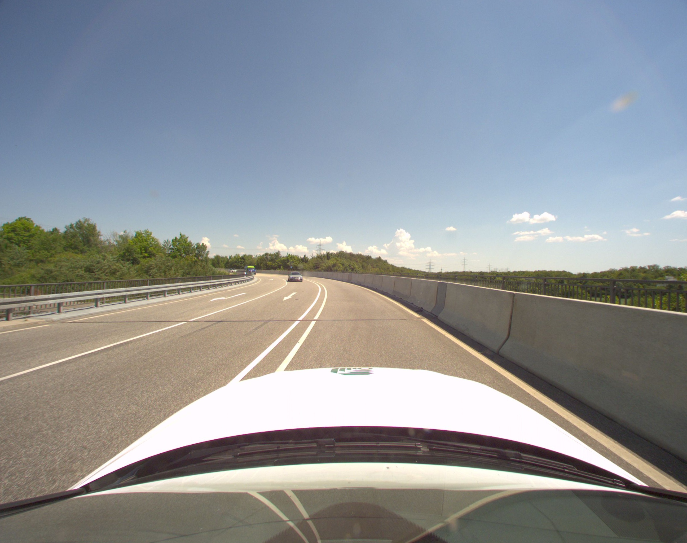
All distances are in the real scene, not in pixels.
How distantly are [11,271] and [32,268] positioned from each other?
3.45 meters

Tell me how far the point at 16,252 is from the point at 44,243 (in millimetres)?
4802

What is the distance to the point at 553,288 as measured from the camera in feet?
25.8

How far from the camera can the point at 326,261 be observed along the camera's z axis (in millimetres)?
71650

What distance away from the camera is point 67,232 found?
72.0 metres

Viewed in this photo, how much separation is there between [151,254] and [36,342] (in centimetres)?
7690

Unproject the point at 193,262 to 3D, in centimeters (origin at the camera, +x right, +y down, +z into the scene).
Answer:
(-3969, -184, 6576)

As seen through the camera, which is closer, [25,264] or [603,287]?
[603,287]

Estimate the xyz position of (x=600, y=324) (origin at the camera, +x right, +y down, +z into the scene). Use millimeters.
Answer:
(3020, 639, 3071)

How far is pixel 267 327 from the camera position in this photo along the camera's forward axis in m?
7.33

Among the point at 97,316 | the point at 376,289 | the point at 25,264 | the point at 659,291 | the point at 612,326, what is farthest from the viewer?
the point at 25,264

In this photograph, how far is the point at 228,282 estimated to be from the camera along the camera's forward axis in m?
23.5

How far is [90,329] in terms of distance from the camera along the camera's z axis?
23.4 feet

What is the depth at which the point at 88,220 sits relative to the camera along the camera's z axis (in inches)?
3093

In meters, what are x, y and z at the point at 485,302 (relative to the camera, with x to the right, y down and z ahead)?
(3.08, 0.72, 5.76)

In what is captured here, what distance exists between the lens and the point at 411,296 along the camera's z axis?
1237 centimetres

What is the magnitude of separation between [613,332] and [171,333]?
846cm

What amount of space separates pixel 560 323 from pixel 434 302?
5.56m

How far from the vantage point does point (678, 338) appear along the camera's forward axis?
2322mm

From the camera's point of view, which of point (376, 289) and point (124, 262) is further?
point (124, 262)

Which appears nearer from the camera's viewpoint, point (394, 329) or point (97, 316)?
point (394, 329)

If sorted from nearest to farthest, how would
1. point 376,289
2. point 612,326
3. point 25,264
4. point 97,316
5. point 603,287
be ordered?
point 612,326, point 603,287, point 97,316, point 376,289, point 25,264

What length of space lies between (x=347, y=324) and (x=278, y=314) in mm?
3300
